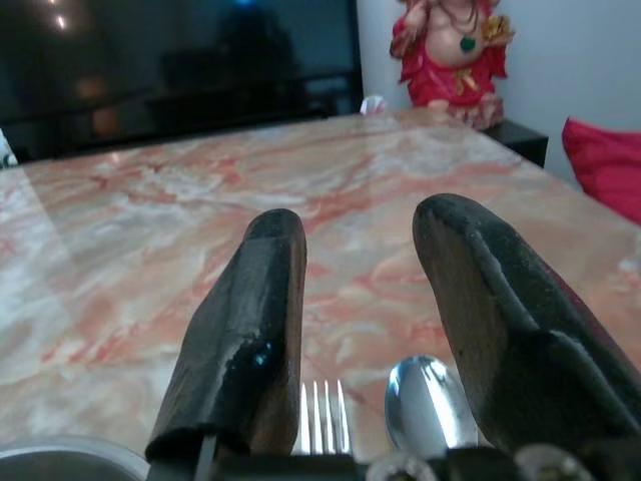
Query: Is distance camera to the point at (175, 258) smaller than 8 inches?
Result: no
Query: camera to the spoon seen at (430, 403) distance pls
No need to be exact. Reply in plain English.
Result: Seen from the camera, the spoon seen at (430, 403) lies at a depth of 7 inches.
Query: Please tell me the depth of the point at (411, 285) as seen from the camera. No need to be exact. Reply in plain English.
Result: The picture puts the point at (411, 285) at a depth of 12 inches.
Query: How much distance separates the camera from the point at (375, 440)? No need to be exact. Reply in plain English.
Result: Measured from the camera, the point at (375, 440) is 8 inches away.
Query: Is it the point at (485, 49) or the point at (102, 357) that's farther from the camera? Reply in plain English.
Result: Looking at the point at (485, 49) and the point at (102, 357), the one further back is the point at (485, 49).
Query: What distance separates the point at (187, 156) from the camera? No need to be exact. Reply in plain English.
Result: The point at (187, 156) has a depth from the camera of 28 inches.
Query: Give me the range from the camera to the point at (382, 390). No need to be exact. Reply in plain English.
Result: The point at (382, 390) is at a depth of 9 inches.
